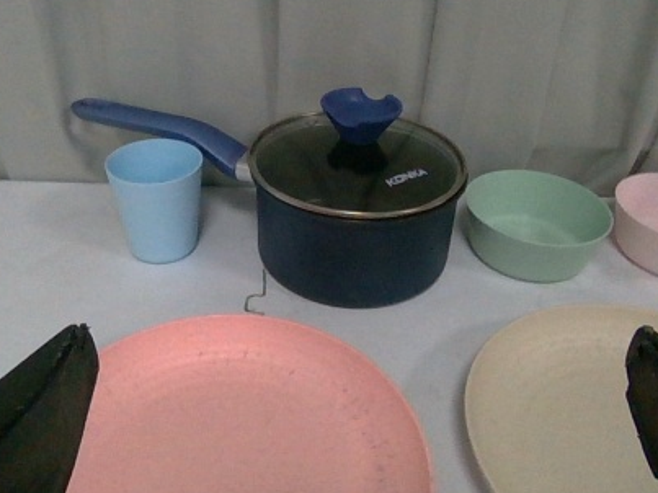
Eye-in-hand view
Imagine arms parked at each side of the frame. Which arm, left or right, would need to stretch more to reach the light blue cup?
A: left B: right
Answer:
B
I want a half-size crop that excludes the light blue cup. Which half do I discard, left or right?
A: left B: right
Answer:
A
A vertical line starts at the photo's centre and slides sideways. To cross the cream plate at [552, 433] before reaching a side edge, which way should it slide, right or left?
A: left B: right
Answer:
B
